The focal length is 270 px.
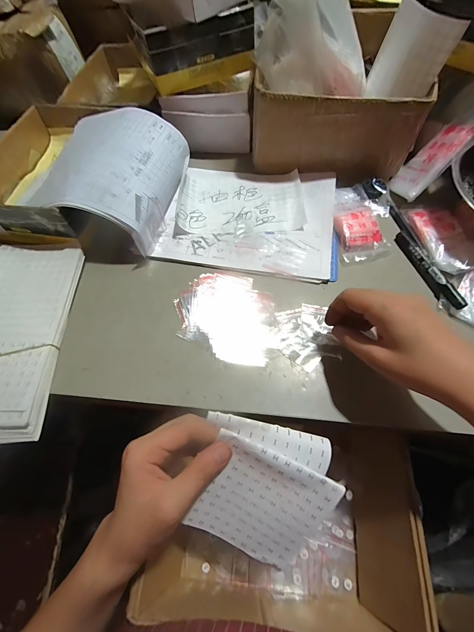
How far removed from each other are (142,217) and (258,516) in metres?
0.38

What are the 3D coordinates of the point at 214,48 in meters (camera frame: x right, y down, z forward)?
(-0.035, -0.417, 0.415)

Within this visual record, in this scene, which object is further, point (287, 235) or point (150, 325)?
point (287, 235)

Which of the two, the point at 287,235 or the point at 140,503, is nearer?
the point at 140,503

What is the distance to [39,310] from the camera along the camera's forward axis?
34.6 centimetres

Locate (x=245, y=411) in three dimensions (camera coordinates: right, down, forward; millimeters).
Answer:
(9, 106, 296)

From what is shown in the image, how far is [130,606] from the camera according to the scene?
26.0 centimetres

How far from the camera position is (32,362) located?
12.13 inches

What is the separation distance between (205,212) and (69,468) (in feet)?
1.82

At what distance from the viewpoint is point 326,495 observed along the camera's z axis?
242 millimetres

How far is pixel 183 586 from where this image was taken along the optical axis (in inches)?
12.68

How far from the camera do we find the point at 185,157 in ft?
1.43

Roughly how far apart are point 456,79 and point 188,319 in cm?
59.6

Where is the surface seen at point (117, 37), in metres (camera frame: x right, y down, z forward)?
(-0.268, -0.626, 0.599)

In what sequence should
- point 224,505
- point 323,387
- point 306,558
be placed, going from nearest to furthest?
point 224,505 < point 323,387 < point 306,558

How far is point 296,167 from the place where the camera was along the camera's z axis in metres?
0.45

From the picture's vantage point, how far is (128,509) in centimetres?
21.6

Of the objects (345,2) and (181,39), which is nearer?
(345,2)

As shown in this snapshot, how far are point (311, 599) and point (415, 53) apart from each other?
2.365 ft

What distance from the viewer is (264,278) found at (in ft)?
1.21

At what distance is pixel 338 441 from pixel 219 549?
0.714 feet

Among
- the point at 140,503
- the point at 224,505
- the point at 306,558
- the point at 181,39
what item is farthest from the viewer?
the point at 181,39

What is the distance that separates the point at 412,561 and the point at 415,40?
639mm
